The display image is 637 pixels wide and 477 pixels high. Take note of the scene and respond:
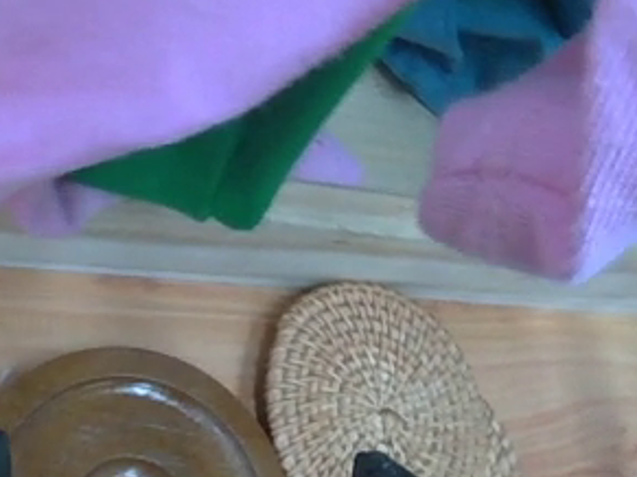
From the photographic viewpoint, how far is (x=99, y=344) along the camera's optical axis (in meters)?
0.27

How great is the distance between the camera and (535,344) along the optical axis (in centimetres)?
38.7

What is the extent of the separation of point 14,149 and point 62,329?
0.14 metres

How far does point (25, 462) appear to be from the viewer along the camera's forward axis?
0.762ft

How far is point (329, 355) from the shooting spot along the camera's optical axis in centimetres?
31.1

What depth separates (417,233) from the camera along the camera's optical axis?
0.30 metres

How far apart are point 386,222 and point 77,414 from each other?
118 mm

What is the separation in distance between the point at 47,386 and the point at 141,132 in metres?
0.15

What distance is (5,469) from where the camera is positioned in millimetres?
135

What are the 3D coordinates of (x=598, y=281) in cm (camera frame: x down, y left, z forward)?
(1.9, -11.3, 37.2)

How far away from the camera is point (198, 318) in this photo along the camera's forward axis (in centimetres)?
29.5

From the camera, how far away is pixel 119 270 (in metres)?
0.28

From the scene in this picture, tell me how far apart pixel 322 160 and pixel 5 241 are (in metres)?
0.12

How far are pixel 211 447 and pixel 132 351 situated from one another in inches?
1.58

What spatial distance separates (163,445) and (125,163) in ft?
0.34

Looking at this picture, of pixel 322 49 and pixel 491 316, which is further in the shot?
pixel 491 316

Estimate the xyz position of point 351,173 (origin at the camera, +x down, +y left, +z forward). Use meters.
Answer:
(-0.024, -0.011, 0.337)

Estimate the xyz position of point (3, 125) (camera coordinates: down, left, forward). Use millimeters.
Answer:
(-18, 50, 133)

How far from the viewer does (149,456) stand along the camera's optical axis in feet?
0.84
